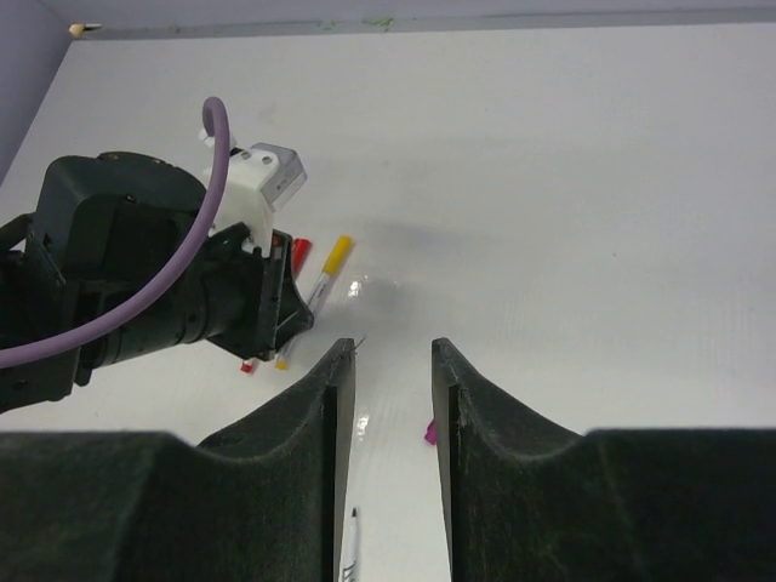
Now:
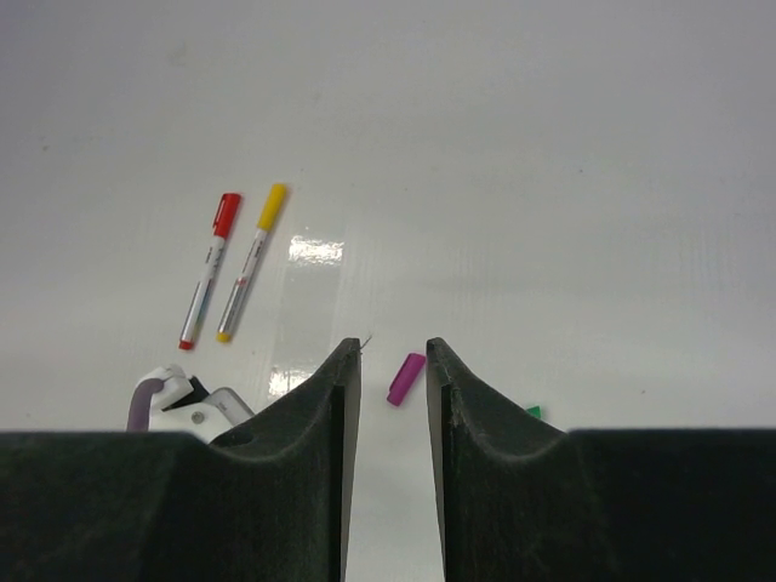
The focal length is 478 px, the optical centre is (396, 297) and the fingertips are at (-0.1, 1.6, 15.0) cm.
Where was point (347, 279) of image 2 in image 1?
[398, 324]
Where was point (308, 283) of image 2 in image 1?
[363, 324]
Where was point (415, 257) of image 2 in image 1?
[460, 311]
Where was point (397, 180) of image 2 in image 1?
[449, 241]
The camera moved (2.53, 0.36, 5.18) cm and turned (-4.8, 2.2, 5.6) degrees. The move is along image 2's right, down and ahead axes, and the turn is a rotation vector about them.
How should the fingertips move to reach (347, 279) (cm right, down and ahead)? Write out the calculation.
Match in image 1: (398, 324)
Lens distortion: small
With the camera's turn undone = (398, 324) rotated by (4.8, -2.2, -5.6) degrees = (380, 285)
Disparity in x = 380 - 347 = 33 px
Pixels from centre = 380 - 396 = -16 px
Depth = (focal length × move right - pixels from centre × move ahead) / disparity = (478 × 2.53 - (-16) × 5.18) / 33 = (1209.34 - (-82.88)) / 33 = 1292.22 / 33 = 39.2 cm
Right of the camera = (x - centre x) × depth / focal length = (347 - 396) × 39.2 / 478 = -4.0 cm
Down from the camera = (y - centre y) × depth / focal length = (279 - 297) × 39.2 / 478 = -1.5 cm
From the fingertips = (right, down, depth) - fingertips = (-4.0, -1.5, 39.2) - (-0.1, 1.6, 15.0) = (-3.9, -3.1, 24.2) cm
If I closed now, would that point be between the fingertips? no
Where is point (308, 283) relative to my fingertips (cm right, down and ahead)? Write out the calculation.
Match in image 1: (363, 324)
Lens distortion: small
With the camera's turn undone = (363, 324) rotated by (4.8, -2.2, -5.6) degrees = (345, 288)
Disparity in x = 345 - 308 = 37 px
Pixels from centre = 345 - 396 = -51 px
Depth = (focal length × move right - pixels from centre × move ahead) / disparity = (478 × 2.53 - (-51) × 5.18) / 37 = (1209.34 - (-264.18)) / 37 = 1473.52 / 37 = 39.8 cm
Right of the camera = (x - centre x) × depth / focal length = (308 - 396) × 39.8 / 478 = -7.3 cm
Down from the camera = (y - centre y) × depth / focal length = (283 - 297) × 39.8 / 478 = -1.2 cm
From the fingertips = (right, down, depth) - fingertips = (-7.3, -1.2, 39.8) - (-0.1, 1.6, 15.0) = (-7.2, -2.8, 24.8) cm
If I closed now, would that point be between the fingertips? no
